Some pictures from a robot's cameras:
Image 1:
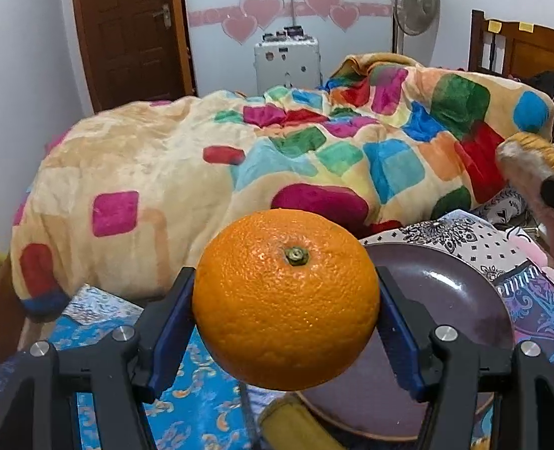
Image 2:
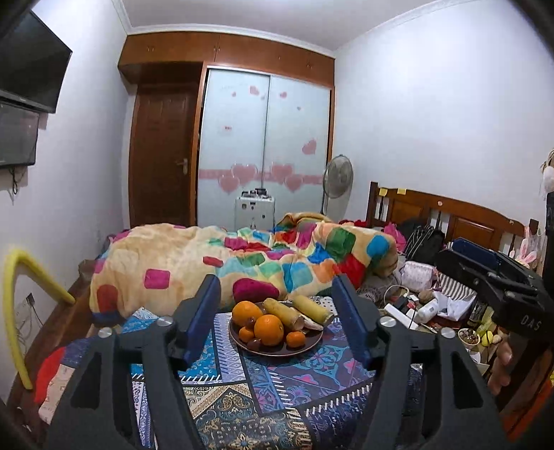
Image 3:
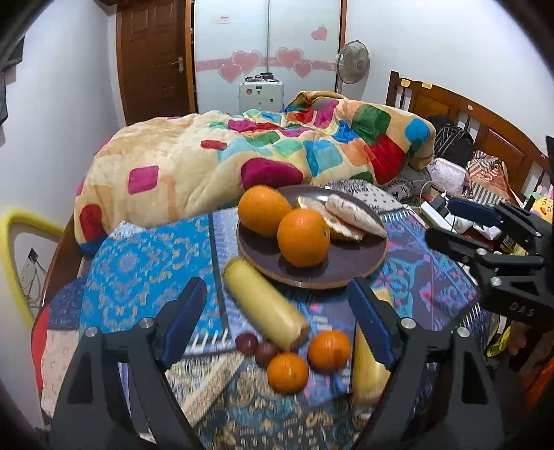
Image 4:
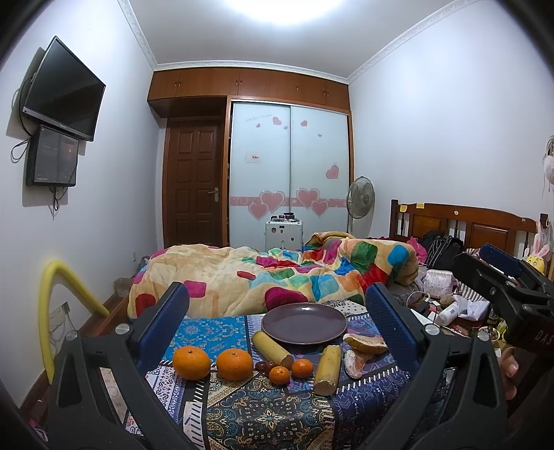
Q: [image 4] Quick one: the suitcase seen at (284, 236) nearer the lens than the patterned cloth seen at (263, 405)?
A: no
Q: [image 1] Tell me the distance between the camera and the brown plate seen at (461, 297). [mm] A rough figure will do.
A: 239mm
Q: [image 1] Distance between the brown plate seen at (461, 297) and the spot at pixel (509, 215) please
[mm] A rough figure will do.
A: 490mm
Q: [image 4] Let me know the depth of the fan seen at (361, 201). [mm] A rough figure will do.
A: 1990mm
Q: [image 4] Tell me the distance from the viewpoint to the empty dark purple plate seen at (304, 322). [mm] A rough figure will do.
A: 463mm
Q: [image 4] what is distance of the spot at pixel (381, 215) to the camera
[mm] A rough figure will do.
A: 2000mm
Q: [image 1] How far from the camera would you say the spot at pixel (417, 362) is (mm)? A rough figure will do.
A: 66mm
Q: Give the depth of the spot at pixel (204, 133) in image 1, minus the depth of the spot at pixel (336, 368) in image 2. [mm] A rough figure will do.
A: 374mm
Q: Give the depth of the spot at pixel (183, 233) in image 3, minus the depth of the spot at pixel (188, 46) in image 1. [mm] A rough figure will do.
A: -1342mm
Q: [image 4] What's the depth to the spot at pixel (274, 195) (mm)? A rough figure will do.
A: 2359mm
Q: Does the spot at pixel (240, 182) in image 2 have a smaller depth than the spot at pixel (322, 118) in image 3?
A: no
